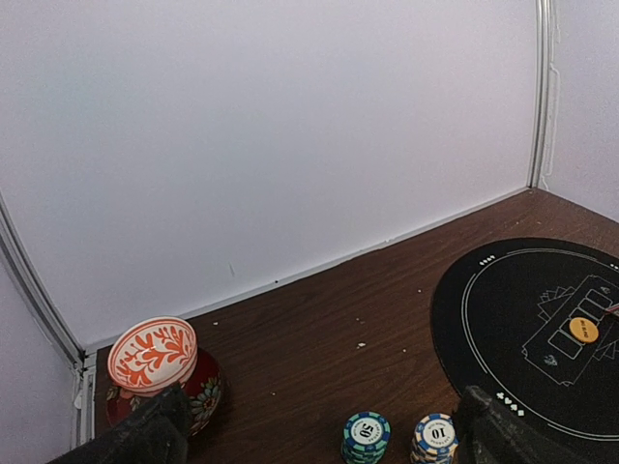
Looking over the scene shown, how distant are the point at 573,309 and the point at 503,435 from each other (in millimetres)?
464

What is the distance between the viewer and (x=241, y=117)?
0.421 meters

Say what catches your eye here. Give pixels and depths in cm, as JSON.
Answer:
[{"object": "red bowl", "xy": [197, 391], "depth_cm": 33.6}]

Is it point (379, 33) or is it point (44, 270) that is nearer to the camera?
point (44, 270)

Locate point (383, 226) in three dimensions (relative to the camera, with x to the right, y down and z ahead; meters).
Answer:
(0.125, -0.028, 0.619)

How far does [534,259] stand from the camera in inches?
19.77

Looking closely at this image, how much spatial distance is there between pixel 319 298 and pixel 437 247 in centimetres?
24.8

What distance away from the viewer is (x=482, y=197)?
0.738 m

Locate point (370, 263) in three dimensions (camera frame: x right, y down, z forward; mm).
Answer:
(90, 38, 556)

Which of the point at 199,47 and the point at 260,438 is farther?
the point at 199,47

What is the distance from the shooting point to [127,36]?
0.999 ft

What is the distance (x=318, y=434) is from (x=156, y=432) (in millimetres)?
264

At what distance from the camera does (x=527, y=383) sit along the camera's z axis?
0.985 ft

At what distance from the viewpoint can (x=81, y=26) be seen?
0.885 ft

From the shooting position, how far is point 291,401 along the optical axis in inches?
13.09

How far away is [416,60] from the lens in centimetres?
50.6

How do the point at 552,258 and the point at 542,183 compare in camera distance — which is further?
the point at 542,183

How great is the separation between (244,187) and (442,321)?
33.9cm
